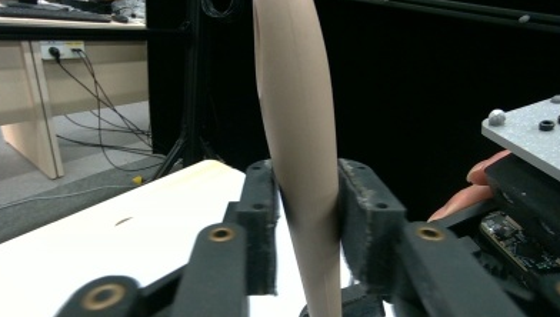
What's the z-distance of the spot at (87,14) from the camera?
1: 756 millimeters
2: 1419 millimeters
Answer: 2
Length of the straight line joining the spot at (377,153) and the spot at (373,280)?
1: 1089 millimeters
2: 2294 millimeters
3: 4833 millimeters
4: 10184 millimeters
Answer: 1
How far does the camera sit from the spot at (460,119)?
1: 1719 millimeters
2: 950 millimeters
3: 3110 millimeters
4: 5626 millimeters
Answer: 2
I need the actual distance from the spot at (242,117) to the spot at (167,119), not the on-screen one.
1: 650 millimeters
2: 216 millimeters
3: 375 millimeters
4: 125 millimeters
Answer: 3
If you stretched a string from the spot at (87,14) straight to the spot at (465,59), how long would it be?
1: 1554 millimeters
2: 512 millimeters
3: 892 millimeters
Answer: 1
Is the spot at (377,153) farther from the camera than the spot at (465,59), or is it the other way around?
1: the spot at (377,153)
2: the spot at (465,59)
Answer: 1
